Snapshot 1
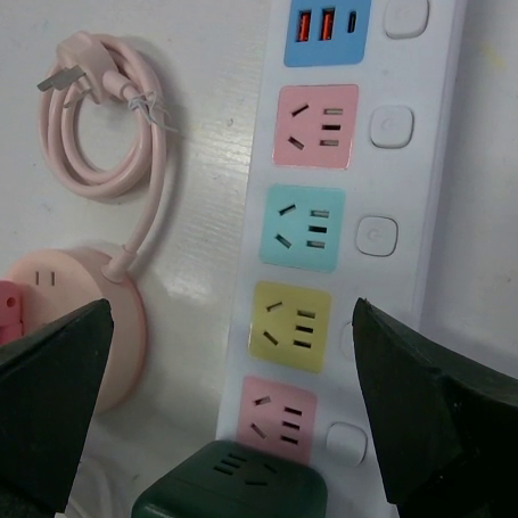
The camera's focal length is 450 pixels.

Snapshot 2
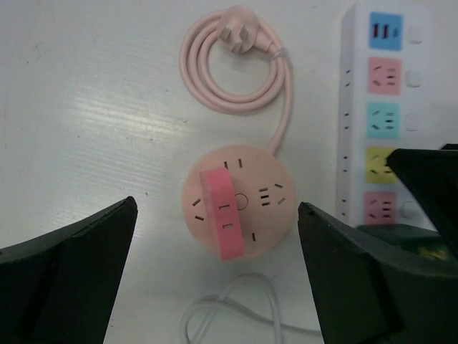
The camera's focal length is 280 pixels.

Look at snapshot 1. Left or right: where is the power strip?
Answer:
right
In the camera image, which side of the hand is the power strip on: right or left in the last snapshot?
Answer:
right
